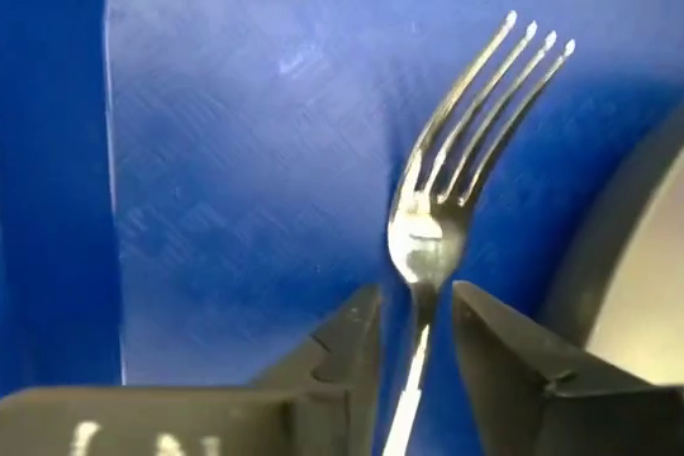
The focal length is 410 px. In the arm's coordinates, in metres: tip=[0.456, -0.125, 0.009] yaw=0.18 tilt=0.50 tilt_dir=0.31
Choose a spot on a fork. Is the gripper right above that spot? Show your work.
Fork: at (428, 243)
Going straight down, the gripper lands at: (408, 301)
Gap right in the picture ≈ 0.006 m
Gap up in the picture ≈ 0.015 m
Picture right, in the arm's axes = (cos(yaw), sin(yaw)) = (cos(0.18), sin(0.18)) = (0.984, 0.179)
Picture up, in the arm's axes = (-sin(yaw), cos(yaw)) = (-0.179, 0.984)
Move = gap right * picture right + gap up * picture up = 0.006 * (0.984, 0.179) + 0.015 * (-0.179, 0.984) = (0.003, 0.016) m
Target = tip + move = (0.456, -0.125) + (0.003, 0.016) = (0.459, -0.109) m
Length of the move = sqrt(0.003^2 + 0.016^2) = 0.016 m
Lined up (within 0.02 m)? 0.016 < 0.02, so yes
